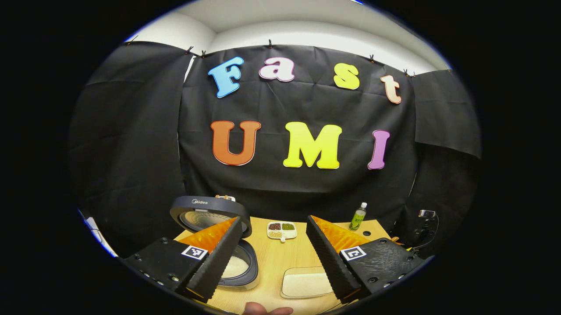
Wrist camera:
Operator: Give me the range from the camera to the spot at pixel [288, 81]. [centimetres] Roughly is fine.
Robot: 70
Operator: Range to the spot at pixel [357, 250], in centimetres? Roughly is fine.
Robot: 6
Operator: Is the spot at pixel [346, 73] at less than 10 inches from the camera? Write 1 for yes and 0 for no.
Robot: 0
